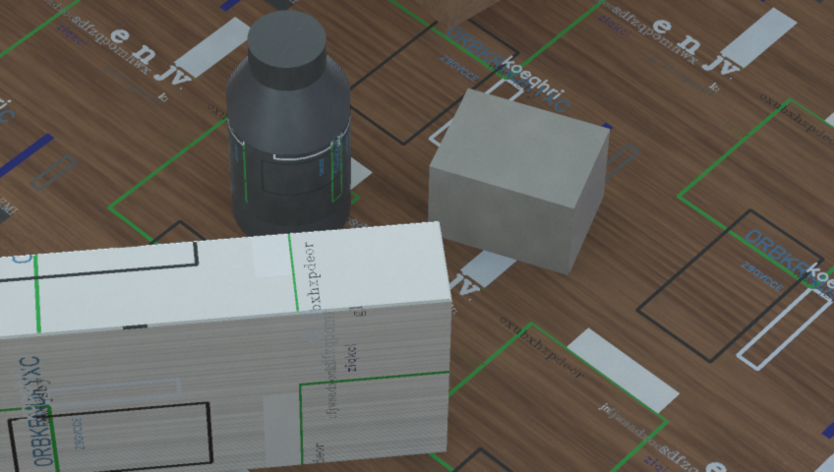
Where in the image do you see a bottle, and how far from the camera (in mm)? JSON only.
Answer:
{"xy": [289, 130], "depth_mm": 1151}

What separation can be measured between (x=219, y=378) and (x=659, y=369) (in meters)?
0.18

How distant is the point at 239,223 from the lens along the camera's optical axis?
1.21 m

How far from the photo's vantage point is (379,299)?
1070 millimetres

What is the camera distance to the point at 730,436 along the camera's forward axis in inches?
45.23

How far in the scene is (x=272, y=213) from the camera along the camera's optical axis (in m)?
1.19

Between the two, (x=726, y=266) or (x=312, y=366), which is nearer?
(x=312, y=366)

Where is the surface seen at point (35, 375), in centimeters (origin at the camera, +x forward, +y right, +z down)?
(107.5, -13.6, 5.0)

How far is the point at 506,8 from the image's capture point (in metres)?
1.29

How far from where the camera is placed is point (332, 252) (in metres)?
1.08

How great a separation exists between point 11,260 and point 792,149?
0.34m

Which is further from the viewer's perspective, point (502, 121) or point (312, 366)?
point (502, 121)

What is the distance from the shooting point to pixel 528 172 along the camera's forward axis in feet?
3.86

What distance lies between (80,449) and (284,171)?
13.8cm

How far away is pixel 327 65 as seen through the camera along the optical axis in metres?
1.16

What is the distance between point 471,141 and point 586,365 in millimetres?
100

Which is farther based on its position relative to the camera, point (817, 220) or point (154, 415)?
point (817, 220)

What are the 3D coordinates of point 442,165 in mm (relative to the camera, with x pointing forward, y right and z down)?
(1179, 10, -27)
